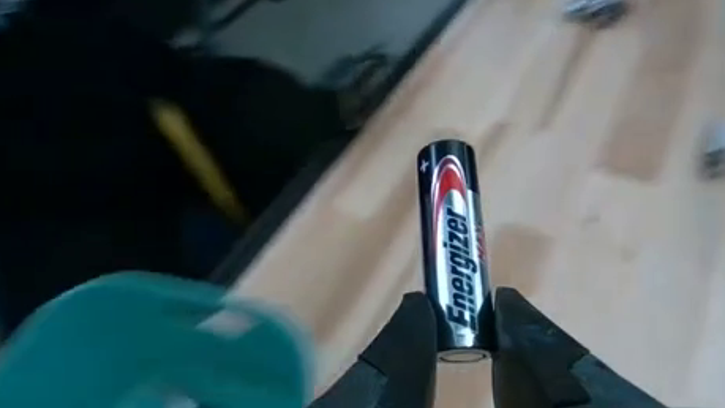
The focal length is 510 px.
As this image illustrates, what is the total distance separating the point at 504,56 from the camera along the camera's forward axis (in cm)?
49.1

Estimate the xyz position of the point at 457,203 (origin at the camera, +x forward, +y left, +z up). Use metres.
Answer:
(0.112, -0.021, 0.000)

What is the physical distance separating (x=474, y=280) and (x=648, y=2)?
0.549 metres

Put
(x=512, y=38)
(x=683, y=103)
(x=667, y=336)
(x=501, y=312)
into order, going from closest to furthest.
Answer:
(x=501, y=312) → (x=667, y=336) → (x=683, y=103) → (x=512, y=38)

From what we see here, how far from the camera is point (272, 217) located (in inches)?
15.40

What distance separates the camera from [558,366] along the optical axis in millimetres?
69

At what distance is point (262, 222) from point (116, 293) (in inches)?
5.38

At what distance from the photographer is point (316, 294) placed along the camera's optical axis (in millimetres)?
338

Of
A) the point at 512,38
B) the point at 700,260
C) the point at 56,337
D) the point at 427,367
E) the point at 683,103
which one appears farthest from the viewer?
the point at 512,38

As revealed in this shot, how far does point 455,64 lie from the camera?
49.4 cm

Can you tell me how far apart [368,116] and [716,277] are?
286mm

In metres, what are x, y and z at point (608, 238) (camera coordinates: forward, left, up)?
(0.335, -0.167, -0.023)

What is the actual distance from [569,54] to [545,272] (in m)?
0.252

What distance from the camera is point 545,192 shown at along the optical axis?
0.370 m

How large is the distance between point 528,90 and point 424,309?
1.312ft

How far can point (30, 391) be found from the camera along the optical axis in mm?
250

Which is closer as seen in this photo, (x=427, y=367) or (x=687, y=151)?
(x=427, y=367)

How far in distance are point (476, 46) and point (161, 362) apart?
15.59 inches

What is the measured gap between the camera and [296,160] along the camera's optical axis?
445 millimetres

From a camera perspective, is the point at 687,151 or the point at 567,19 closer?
the point at 687,151

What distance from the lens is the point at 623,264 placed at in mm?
320

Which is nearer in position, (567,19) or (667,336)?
(667,336)

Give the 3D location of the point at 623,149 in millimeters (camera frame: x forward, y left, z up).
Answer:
(387, -202, 42)
